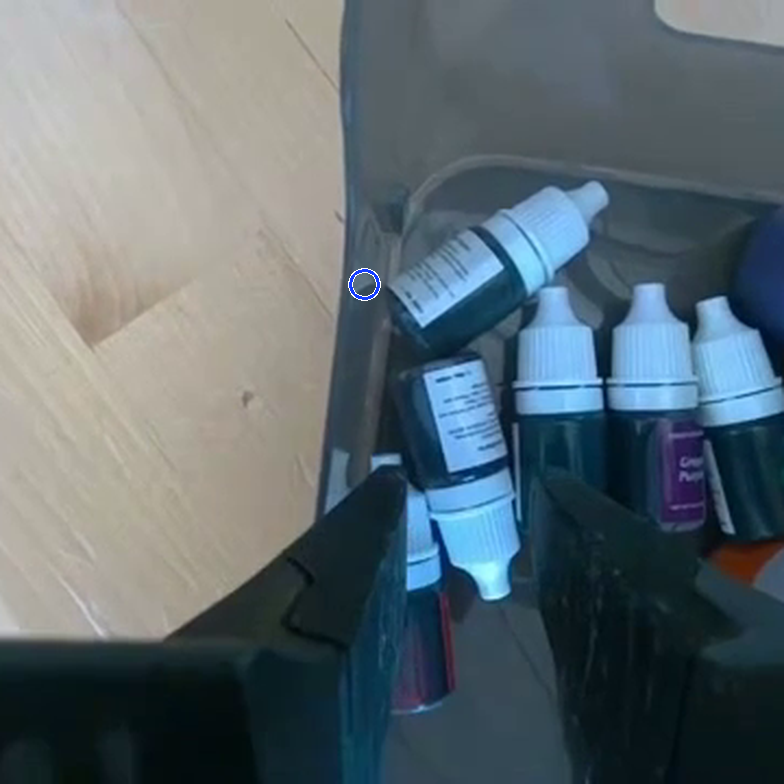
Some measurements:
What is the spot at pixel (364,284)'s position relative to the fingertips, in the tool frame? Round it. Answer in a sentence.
Measured from the fingertips in the gripper frame, the spot at pixel (364,284) lies 2 centimetres to the left, 2 centimetres up and 6 centimetres forward.
